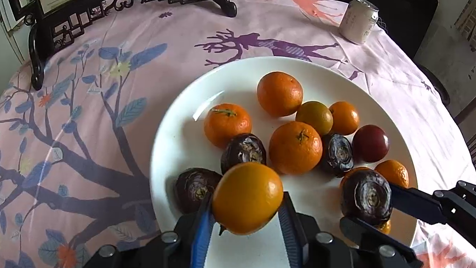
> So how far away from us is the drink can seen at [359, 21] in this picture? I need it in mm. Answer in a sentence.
The estimated depth of the drink can seen at [359, 21] from the camera is 320 mm.
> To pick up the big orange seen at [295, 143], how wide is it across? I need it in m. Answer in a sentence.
Edge to edge, the big orange seen at [295, 143] spans 0.045 m.
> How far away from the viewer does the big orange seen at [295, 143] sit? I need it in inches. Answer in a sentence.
Seen from the camera, the big orange seen at [295, 143] lies at a depth of 6.4 in.
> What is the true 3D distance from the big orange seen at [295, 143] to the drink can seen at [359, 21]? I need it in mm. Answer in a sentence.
As the crow flies, the big orange seen at [295, 143] to the drink can seen at [359, 21] is 334 mm.
